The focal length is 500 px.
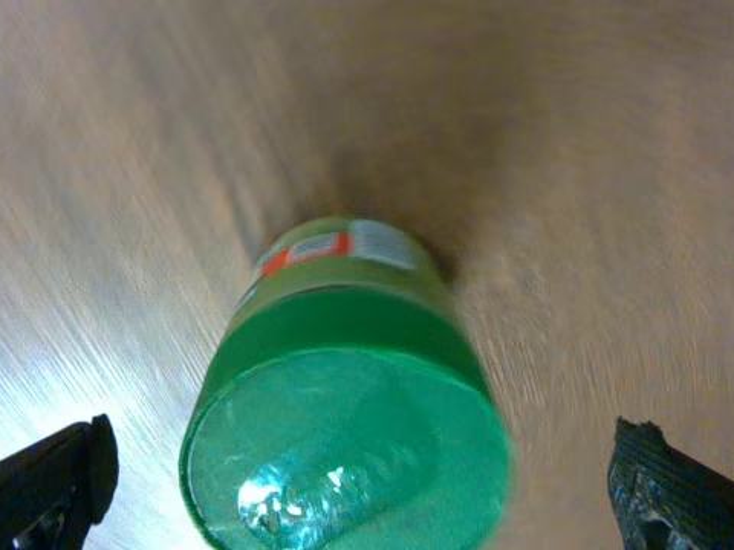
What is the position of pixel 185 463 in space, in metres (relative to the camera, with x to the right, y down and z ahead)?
(-0.034, 0.035, 0.091)

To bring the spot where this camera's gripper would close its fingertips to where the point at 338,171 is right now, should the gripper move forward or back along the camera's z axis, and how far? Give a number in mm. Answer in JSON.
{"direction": "forward", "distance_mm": 59}

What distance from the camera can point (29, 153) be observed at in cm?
14.7

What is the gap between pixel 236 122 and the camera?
0.147 meters

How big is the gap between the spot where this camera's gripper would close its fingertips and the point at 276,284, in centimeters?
4.3

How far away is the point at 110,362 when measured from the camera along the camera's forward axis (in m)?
0.176

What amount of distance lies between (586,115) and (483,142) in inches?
1.24

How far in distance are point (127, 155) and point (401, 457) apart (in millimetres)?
120

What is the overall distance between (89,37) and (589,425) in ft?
0.709

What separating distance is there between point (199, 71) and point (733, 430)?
0.236m

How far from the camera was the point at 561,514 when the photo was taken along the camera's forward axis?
0.214m

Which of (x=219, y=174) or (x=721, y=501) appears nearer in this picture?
(x=721, y=501)

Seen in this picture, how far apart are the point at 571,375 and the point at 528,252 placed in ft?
0.176

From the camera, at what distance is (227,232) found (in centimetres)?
16.0

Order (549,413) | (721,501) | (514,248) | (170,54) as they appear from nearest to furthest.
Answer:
(721,501), (170,54), (514,248), (549,413)

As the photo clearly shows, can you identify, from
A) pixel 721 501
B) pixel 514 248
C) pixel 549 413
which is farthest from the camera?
pixel 549 413

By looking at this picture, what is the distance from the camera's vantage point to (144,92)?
0.467 ft

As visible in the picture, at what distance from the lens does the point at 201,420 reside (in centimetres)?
8.9

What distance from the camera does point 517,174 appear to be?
0.157m

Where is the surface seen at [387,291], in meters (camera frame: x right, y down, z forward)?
(0.004, 0.003, 0.106)

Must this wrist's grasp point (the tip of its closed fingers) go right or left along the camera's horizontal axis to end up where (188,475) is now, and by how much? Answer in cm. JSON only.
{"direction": "left", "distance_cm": 3.0}

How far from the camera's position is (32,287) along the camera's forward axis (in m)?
0.164

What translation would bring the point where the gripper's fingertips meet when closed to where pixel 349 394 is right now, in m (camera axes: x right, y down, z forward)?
(0.000, -0.013, -0.007)

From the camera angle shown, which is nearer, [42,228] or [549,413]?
[42,228]

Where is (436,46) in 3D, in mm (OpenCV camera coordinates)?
(20, -65, 142)
